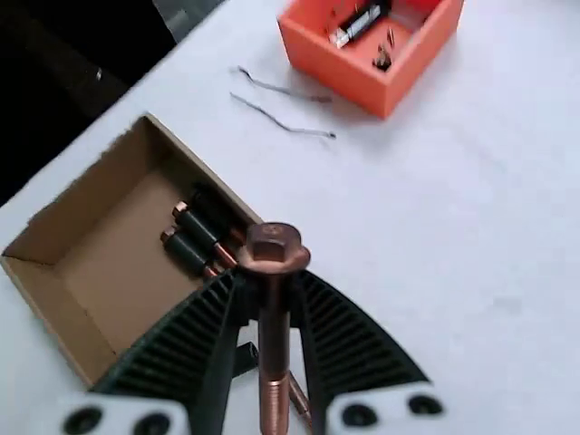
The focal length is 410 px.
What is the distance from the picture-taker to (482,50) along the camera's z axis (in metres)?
0.322

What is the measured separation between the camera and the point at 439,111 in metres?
0.316

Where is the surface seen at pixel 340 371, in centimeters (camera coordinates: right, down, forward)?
(1.1, 3.4, 9.1)

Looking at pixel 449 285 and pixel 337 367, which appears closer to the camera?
pixel 337 367

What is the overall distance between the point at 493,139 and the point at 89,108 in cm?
108.8

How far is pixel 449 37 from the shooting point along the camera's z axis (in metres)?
0.327

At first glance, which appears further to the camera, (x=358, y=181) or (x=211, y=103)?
(x=211, y=103)

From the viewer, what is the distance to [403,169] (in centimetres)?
30.9

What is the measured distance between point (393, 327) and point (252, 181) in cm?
15.3

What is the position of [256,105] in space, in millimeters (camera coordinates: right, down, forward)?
(-28, -94, 345)

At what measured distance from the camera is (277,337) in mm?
137

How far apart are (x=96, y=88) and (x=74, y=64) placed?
7.7 cm

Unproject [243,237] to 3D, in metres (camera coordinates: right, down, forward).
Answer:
(-0.035, 0.016, 0.304)

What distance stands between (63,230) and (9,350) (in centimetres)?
10.6

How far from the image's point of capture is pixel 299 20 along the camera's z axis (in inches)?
12.45

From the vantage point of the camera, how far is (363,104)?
1.051 feet

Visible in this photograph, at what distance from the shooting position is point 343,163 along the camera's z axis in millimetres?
318

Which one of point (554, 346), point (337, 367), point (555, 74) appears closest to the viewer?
point (337, 367)

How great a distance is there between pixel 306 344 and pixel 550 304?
0.234 m

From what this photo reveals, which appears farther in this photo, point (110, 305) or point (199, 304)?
point (110, 305)

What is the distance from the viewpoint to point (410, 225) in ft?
0.973

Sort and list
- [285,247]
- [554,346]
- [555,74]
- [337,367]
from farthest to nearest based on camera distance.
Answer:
[555,74], [554,346], [285,247], [337,367]

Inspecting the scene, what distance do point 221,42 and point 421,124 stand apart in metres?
0.191
